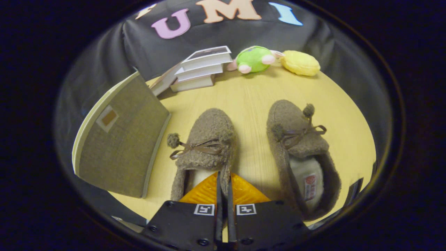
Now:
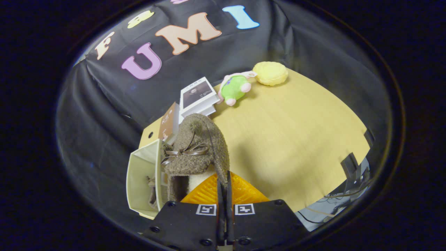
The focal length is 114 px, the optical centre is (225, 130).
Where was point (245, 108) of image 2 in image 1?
[260, 83]
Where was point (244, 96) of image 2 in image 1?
[262, 72]
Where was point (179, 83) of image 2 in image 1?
[199, 48]
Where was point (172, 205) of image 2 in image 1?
on the gripper
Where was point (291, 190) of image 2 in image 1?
hidden
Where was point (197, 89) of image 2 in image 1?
[213, 50]
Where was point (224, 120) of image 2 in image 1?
[228, 86]
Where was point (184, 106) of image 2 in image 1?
[189, 59]
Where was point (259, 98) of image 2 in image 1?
[279, 79]
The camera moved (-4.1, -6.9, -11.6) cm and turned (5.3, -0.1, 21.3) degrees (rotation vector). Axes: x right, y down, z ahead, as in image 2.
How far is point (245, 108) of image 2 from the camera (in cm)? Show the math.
In image 1: (260, 83)
Lens distortion: too large to triangulate
Depth by eye ≈ 45.8 cm
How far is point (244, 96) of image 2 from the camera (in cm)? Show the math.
In image 1: (262, 72)
Lens distortion: too large to triangulate
Depth by eye ≈ 50.5 cm
